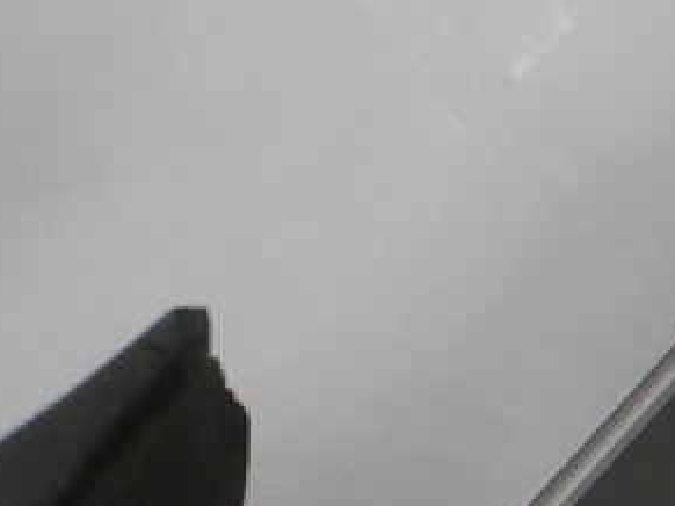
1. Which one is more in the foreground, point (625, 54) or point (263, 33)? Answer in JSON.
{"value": "point (263, 33)"}
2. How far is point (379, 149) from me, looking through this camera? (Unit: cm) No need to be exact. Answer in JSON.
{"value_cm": 34}
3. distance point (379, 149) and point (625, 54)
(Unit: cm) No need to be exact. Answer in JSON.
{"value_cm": 9}
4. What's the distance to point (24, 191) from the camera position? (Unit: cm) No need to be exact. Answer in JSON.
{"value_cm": 30}
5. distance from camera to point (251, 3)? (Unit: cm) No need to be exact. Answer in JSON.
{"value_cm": 31}
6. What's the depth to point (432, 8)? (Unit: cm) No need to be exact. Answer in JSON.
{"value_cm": 33}
